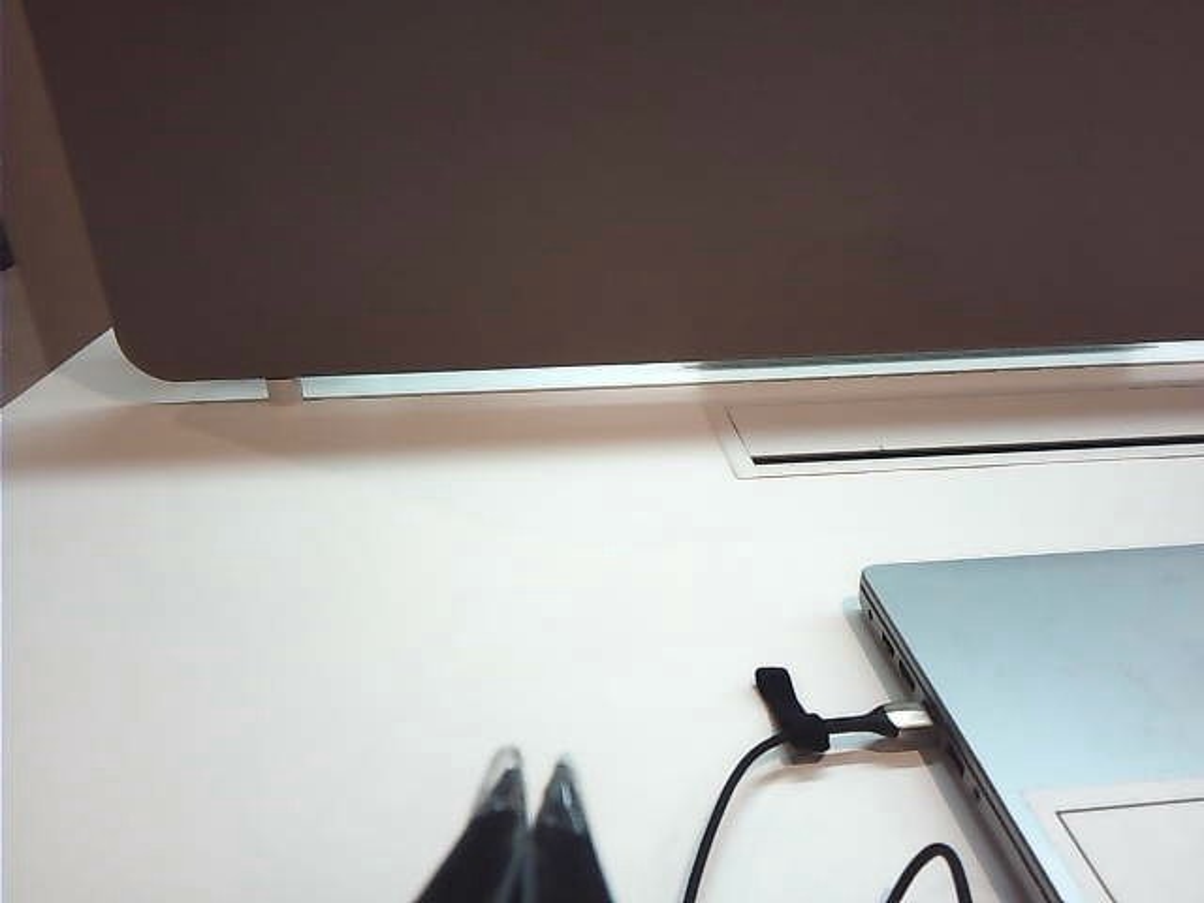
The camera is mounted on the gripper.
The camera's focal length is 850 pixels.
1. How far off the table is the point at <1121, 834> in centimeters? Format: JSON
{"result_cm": 2.1}
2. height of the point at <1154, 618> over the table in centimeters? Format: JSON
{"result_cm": 2.1}
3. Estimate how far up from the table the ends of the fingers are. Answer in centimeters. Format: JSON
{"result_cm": 16.6}
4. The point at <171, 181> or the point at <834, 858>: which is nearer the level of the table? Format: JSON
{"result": "point at <834, 858>"}
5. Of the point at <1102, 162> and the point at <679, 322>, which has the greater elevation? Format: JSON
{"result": "point at <1102, 162>"}
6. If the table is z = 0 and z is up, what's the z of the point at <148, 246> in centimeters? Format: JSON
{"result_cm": 12.0}
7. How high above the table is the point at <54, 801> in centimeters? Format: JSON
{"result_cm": 0.0}
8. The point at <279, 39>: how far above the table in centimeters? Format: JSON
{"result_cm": 24.1}
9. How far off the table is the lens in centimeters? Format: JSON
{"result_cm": 24.2}
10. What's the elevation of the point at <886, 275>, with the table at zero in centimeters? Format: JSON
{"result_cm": 8.4}
